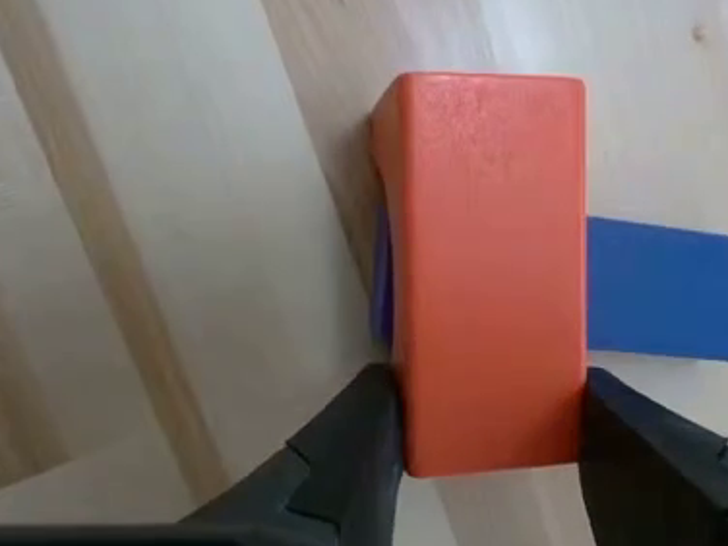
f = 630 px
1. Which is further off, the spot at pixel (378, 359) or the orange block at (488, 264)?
My answer is the spot at pixel (378, 359).
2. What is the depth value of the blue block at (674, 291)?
About 109mm.
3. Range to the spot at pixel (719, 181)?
Roughly 126mm.
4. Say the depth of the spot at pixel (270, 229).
116mm, roughly.
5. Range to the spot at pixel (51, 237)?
The depth is 112mm.
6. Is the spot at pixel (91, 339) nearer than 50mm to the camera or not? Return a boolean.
False
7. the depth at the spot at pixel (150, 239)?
Roughly 114mm.
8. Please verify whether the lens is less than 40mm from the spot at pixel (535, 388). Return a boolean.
False
